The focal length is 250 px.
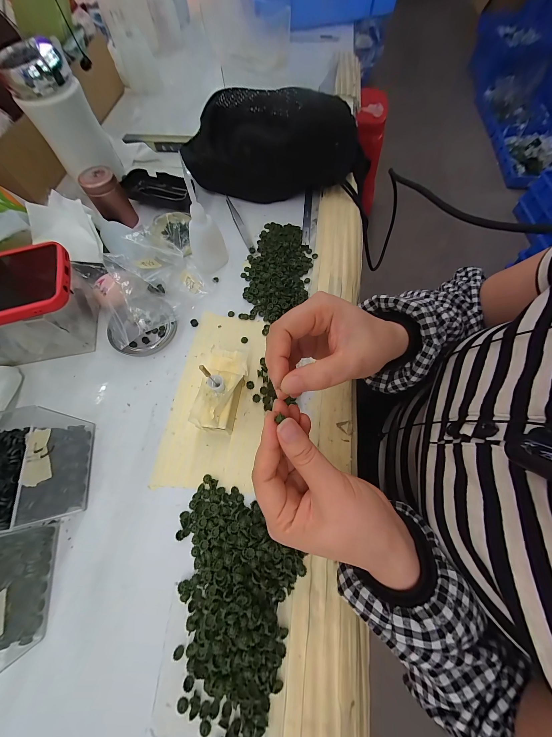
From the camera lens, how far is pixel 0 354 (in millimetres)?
268

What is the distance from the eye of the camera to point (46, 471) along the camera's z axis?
0.198 meters

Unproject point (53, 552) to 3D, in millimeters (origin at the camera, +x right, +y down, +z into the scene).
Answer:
(-200, 165, 221)

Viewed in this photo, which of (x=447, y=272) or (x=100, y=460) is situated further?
(x=447, y=272)

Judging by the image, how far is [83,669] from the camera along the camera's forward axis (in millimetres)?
193

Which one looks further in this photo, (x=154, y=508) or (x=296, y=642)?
(x=154, y=508)

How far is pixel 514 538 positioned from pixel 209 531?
21.7 cm

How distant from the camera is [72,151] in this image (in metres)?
0.340

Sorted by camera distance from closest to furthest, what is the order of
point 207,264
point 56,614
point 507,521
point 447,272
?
point 507,521, point 56,614, point 207,264, point 447,272

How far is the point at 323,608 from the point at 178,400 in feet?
0.751

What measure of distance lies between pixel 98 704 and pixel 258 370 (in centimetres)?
29.0

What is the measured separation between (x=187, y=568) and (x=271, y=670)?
0.096m

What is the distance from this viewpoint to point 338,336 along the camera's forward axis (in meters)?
0.186

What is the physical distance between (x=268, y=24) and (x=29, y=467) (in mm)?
1008

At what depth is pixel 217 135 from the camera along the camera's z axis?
330mm

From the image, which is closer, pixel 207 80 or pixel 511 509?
pixel 511 509

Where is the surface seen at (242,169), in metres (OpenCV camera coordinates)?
(-0.048, -0.283, 0.351)

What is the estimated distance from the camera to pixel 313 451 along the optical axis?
0.164 metres

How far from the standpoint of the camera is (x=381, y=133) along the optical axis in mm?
1084

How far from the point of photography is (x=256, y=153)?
33.1 cm

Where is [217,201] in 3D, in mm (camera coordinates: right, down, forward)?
(-95, -268, 396)

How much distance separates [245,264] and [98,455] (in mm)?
286

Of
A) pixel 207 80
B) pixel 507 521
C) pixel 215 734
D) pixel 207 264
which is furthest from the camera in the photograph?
pixel 207 80
